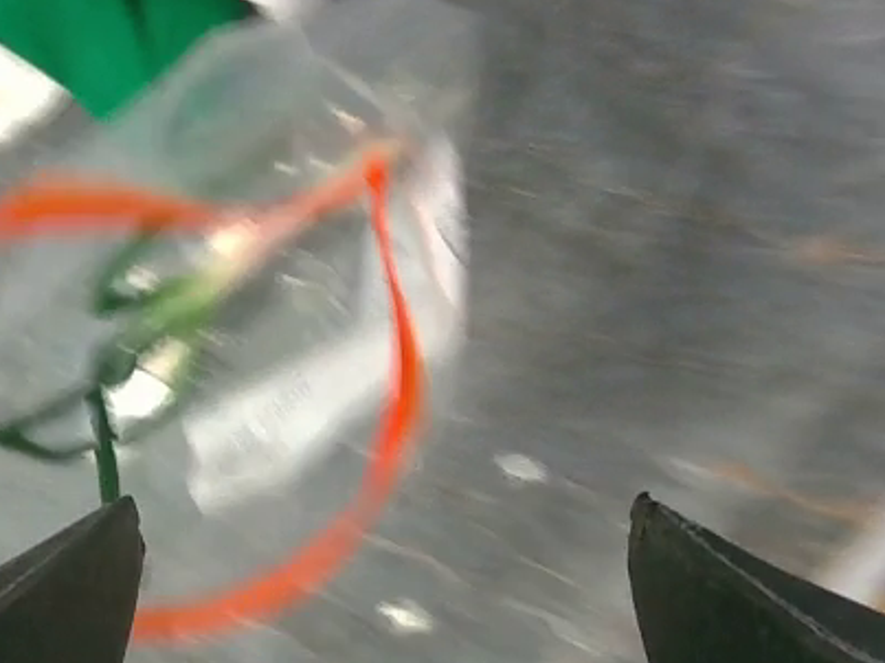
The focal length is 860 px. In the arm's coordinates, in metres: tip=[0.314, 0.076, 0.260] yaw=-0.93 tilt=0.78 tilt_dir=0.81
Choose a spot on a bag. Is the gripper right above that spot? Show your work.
Bag: at (233, 396)
Spot straight below the gripper: (480, 399)
Offset right in the picture ≈ -0.117 m
Offset up in the picture ≈ 0.001 m
Picture right, in the arm's axes = (cos(yaw), sin(yaw)) = (cos(-0.93), sin(-0.93)) = (0.598, -0.802)
Picture up, in the arm's axes = (-sin(yaw), cos(yaw)) = (0.802, 0.598)
Move = offset right × picture right + offset up × picture up = -0.117 × (0.598, -0.802) + 0.001 × (0.802, 0.598) = (-0.069, 0.094) m
Goal = tip + move = (0.314, 0.076) + (-0.069, 0.094) = (0.245, 0.170) m
Distance to move = √((-0.069)² + 0.094²) = 0.117 m
Lined up (within 0.02 m)? 0.117 ≥ 0.02, so no
